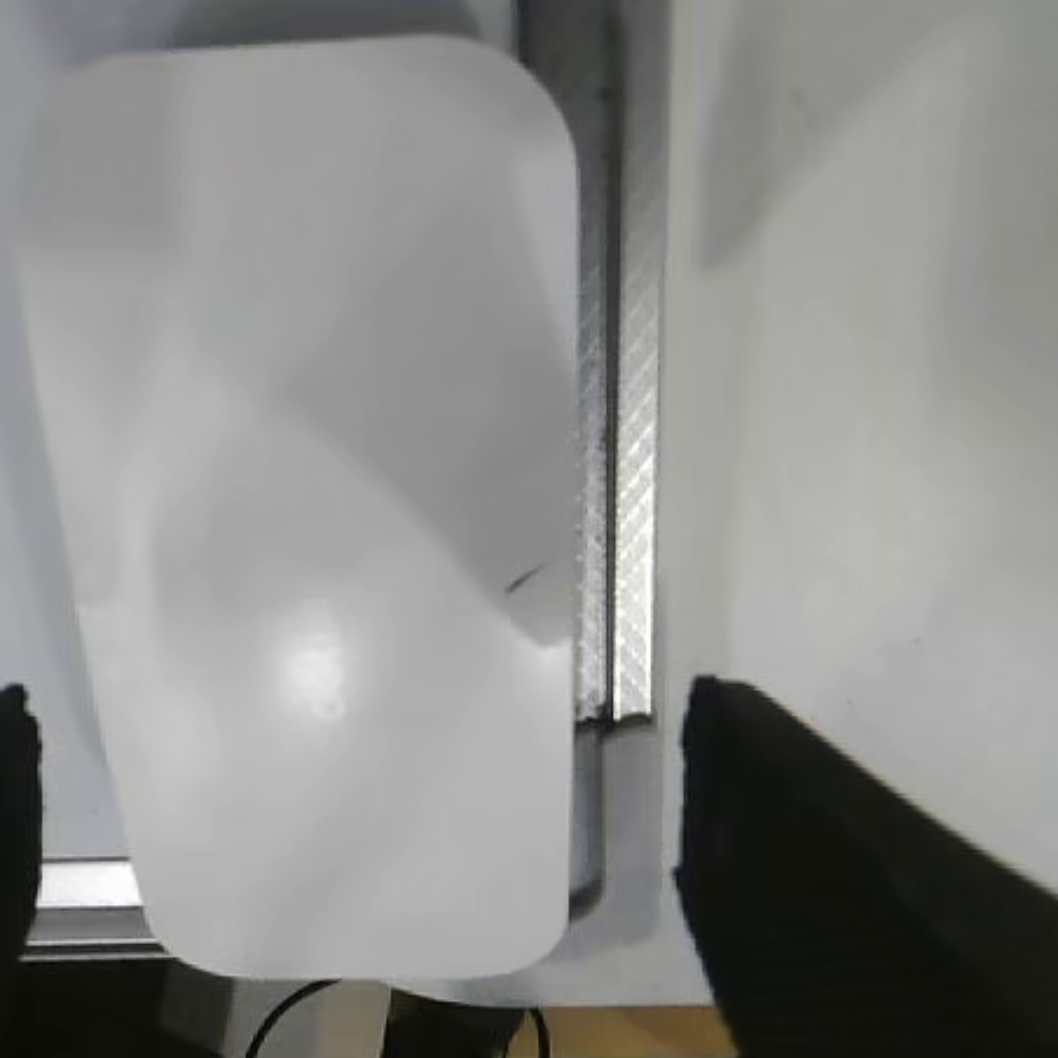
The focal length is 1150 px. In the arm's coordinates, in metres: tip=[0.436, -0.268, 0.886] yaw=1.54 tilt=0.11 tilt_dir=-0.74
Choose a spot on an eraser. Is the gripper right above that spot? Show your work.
Eraser: pixel (312, 492)
Where the gripper would land: (364, 646)
Offset right in the image: about -0.006 m
Offset up in the image: about 0.020 m
Image right, in the arm's axes = (cos(yaw), sin(yaw)) = (cos(1.54), sin(1.54)) = (0.031, 1.000)
Image up, in the arm's axes = (-sin(yaw), cos(yaw)) = (-1.000, 0.031)
Move = offset right * image right + offset up * image up = -0.006 * (0.031, 1.000) + 0.020 * (-1.000, 0.031) = (-0.020, -0.005) m
New position = tip + move = (0.436, -0.268) + (-0.020, -0.005) = (0.416, -0.273) m
Distance to move = sqrt((-0.020)^2 + (-0.005)^2) = 0.021 m
Lined up (within 0.02 m)? 0.021 >= 0.02, so no
